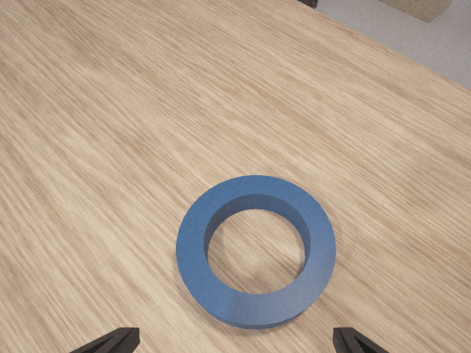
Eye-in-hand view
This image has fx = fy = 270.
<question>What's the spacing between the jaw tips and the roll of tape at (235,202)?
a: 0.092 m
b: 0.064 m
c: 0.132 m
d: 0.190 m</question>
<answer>c: 0.132 m</answer>
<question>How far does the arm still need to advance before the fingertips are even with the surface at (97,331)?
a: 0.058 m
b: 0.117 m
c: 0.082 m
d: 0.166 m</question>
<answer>c: 0.082 m</answer>
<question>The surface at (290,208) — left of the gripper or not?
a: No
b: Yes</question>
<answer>a: No</answer>
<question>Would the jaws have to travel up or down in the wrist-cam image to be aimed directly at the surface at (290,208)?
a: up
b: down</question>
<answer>a: up</answer>
